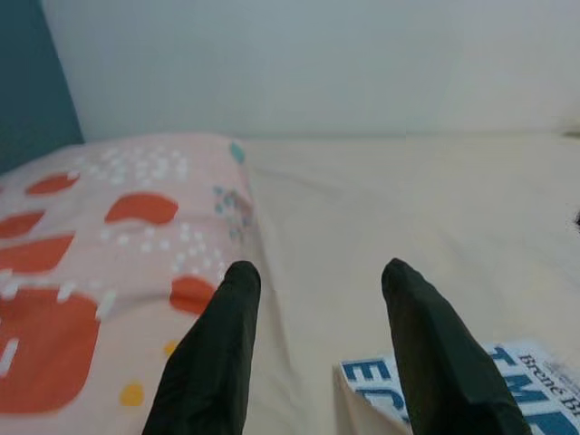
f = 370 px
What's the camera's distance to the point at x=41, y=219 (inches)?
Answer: Measured from the camera, the point at x=41, y=219 is 11.8 in away.
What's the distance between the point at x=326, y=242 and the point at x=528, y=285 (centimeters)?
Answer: Taking depth into account, the point at x=326, y=242 and the point at x=528, y=285 are 25.8 cm apart.
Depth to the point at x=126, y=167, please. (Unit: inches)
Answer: Looking through the camera, the point at x=126, y=167 is about 15.7 in away.
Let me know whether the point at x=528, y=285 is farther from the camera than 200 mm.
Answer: Yes.
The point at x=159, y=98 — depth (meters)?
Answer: From the lens, the point at x=159, y=98 is about 0.838 m away.
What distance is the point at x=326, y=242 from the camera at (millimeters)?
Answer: The distance between the lens and the point at x=326, y=242 is 532 mm.
